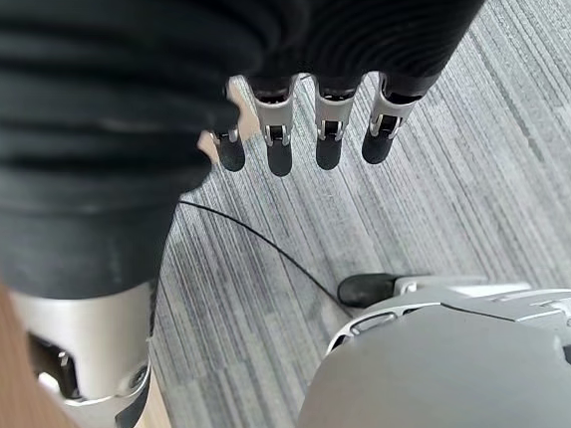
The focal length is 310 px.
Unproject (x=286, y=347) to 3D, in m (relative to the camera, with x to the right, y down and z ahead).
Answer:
(0.002, 0.240, 0.548)

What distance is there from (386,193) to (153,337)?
0.512 meters

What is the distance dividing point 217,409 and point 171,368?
0.374ft

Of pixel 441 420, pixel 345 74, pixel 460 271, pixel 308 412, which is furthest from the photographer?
pixel 460 271

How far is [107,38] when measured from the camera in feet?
0.138

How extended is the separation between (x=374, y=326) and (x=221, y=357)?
0.445 metres

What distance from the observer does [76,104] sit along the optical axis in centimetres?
4.4

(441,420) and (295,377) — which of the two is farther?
(295,377)

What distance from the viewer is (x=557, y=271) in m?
0.518

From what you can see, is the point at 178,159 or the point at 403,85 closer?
the point at 178,159

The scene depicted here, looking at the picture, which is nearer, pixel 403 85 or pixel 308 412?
pixel 403 85

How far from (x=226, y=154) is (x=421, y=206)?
463 millimetres

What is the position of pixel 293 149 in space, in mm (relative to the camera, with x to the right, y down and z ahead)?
(14, -119, 592)

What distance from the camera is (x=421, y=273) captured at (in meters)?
0.542

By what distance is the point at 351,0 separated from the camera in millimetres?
63

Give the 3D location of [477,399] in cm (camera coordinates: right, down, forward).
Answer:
(6.9, 6.7, 11.3)

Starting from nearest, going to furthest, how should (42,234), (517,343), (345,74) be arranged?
(42,234), (345,74), (517,343)

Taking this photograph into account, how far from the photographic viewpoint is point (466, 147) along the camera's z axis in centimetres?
56.1

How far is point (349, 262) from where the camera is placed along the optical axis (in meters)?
0.556

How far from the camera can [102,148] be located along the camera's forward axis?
48 millimetres

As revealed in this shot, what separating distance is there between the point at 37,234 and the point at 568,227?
0.683m

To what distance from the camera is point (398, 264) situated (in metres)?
0.547

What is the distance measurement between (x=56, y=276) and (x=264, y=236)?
52.1cm
